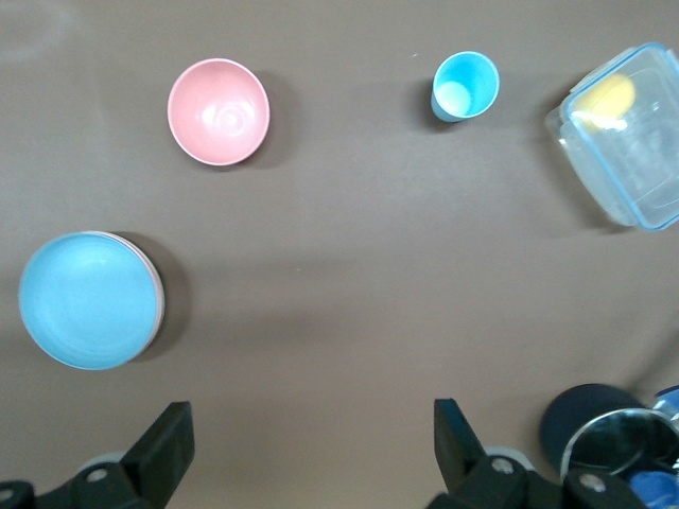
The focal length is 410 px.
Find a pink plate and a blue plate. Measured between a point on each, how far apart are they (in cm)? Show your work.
Pink plate: pixel (218, 105), depth: about 58.1 cm
Blue plate: pixel (90, 291), depth: about 59.9 cm
Offset in the image plane: about 32.9 cm
Depth offset = 59.9 - 58.1 = 1.8 cm
Distance = sqrt(offset in the image plane^2 + depth offset^2) = sqrt(32.9^2 + 1.8^2) = 32.9 cm
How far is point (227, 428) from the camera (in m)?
0.627
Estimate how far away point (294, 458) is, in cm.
62.5
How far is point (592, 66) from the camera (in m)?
0.553
